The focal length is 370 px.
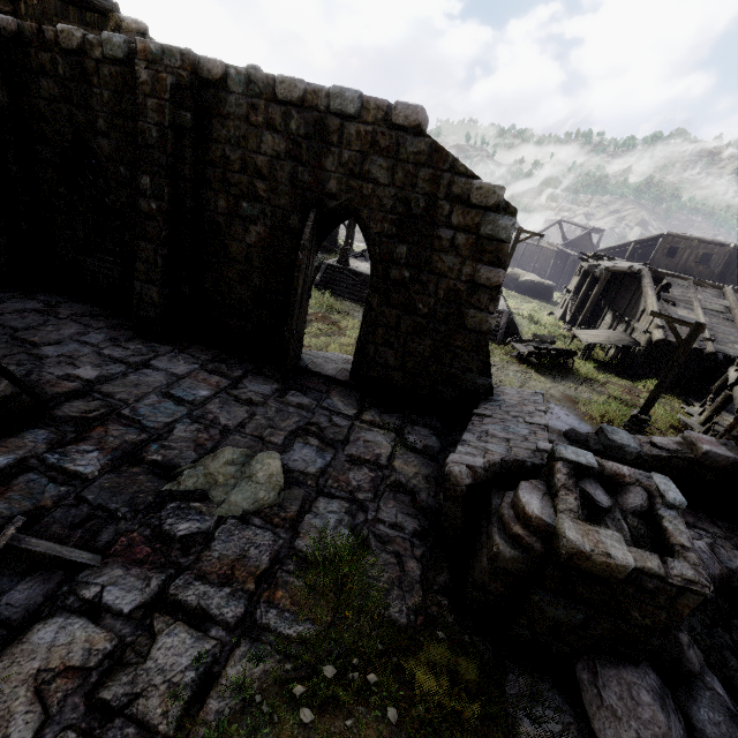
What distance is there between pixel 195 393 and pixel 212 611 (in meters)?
4.45

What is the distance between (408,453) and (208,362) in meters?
5.12

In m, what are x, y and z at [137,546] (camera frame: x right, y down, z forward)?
(-2.79, 2.14, 4.46)

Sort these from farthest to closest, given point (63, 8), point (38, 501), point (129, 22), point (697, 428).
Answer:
point (697, 428) > point (129, 22) > point (63, 8) > point (38, 501)

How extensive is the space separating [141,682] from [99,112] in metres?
10.8

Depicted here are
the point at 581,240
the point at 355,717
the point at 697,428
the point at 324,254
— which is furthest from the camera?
the point at 581,240

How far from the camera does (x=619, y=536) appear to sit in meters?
3.79

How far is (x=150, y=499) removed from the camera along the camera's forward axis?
199 inches

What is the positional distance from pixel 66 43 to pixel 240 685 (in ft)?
40.0

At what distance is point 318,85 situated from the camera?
7.05 m

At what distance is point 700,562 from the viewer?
3.61 m

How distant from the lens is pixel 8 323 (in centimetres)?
829

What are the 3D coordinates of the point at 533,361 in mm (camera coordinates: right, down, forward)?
(8572, -391, 19250)

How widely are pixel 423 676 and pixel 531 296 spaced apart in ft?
134

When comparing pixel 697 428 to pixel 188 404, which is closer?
pixel 188 404

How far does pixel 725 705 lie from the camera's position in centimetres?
395

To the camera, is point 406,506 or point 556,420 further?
point 556,420

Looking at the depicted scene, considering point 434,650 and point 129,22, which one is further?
point 129,22

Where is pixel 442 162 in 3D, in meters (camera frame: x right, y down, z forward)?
(1.39, -3.93, 7.01)

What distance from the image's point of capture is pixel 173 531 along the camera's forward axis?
4.73m

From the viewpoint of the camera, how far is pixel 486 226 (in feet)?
23.6

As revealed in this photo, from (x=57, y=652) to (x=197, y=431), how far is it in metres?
3.41

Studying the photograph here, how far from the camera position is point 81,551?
13.7 feet
